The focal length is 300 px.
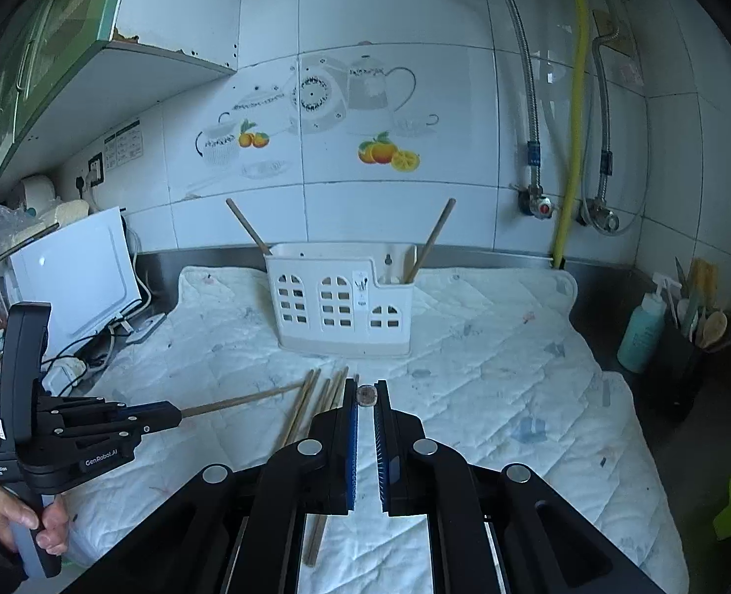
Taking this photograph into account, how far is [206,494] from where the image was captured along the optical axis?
0.173 feet

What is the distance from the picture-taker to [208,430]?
0.928ft

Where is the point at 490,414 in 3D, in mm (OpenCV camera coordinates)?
(139, 129, 299)

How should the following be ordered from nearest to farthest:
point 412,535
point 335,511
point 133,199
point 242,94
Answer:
point 335,511, point 412,535, point 242,94, point 133,199

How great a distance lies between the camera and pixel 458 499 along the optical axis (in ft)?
0.184

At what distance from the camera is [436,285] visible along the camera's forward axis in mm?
498

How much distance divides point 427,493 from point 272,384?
0.329 meters

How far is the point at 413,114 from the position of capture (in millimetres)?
421

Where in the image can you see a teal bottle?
(644, 333)

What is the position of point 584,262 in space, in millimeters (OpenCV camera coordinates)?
(392, -67, 441)

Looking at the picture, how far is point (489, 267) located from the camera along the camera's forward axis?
478 millimetres

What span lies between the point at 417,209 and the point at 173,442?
0.486 meters

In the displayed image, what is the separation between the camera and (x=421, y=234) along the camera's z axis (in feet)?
1.659

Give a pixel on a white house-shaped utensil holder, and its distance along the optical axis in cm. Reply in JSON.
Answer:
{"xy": [345, 305], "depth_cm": 38.2}

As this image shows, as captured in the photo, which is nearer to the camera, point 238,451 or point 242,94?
point 238,451

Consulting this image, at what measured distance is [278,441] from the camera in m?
0.277

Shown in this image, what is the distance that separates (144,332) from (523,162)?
2.376ft

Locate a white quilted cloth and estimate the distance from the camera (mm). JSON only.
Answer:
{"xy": [511, 372], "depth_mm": 361}

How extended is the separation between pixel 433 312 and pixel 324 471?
460 millimetres

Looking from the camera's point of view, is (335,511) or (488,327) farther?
(488,327)
